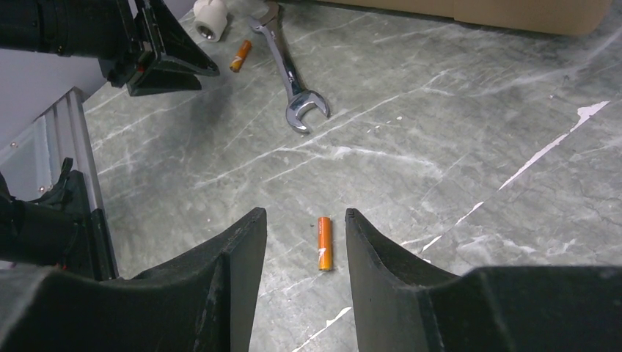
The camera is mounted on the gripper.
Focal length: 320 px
If the hand keeps moving straight where it points, how far until the fingertips are level with the orange battery at (325, 231)? 2.0 inches.
Side of the orange battery at (325, 231) with respect to the end effector: left or right? Right.
